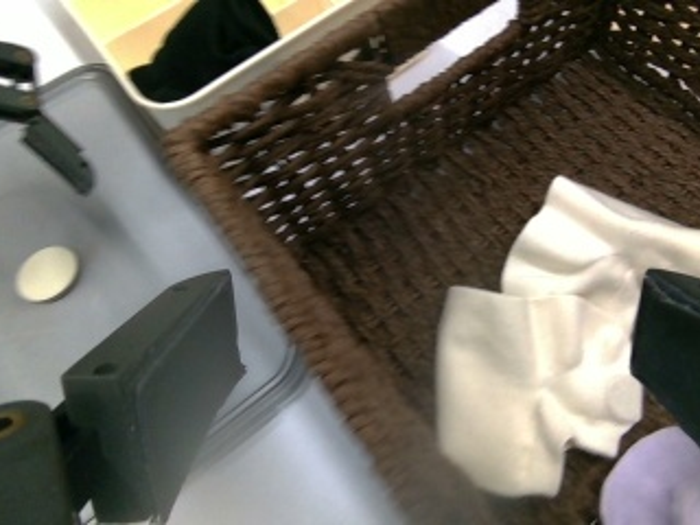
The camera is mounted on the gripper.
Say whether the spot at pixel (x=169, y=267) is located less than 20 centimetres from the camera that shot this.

no

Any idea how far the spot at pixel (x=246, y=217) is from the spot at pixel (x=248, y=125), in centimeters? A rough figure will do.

They're about 4 centimetres apart.

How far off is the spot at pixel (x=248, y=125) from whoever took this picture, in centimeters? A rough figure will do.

Depth: 18 centimetres.

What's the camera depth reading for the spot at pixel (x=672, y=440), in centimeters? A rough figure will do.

The camera is 20 centimetres from the spot at pixel (x=672, y=440).

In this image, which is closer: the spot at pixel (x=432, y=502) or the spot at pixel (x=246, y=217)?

The spot at pixel (x=432, y=502) is closer to the camera.

